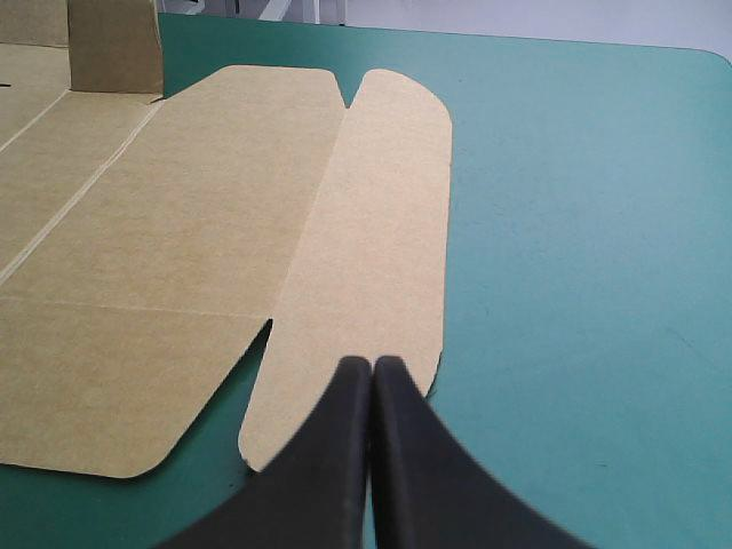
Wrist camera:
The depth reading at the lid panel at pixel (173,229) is 355 mm.
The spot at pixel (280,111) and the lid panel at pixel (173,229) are 166 mm apart.
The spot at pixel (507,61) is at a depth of 562 mm.
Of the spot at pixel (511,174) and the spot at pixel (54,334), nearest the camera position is the spot at pixel (54,334).
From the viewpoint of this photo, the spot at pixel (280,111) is 475 mm away.
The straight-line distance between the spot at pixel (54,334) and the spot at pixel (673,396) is 305 mm.
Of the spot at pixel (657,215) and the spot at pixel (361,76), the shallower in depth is the spot at pixel (657,215).
